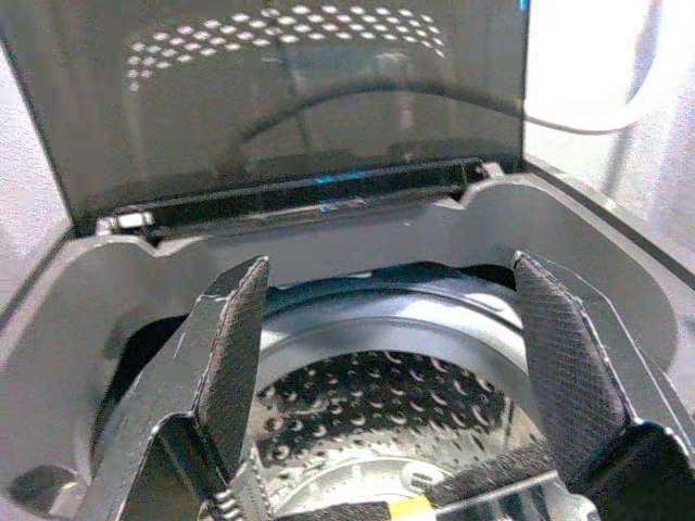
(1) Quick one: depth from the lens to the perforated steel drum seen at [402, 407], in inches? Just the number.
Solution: 24.1
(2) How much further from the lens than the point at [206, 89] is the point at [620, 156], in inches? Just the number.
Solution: 11.0
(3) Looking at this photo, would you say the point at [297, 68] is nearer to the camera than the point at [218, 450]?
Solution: Nope
